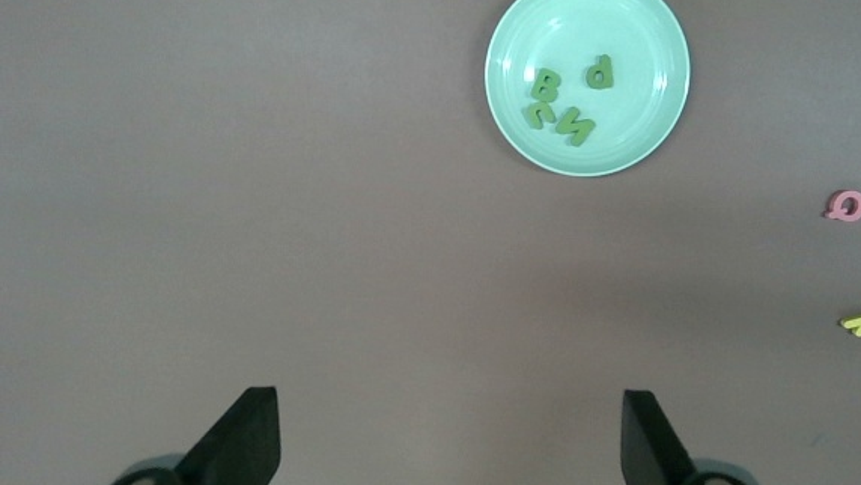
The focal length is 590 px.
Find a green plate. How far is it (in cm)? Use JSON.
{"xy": [634, 26], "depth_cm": 58.1}
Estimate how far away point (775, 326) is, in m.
0.626
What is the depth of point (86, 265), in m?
0.664
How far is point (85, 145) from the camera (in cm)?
64.2
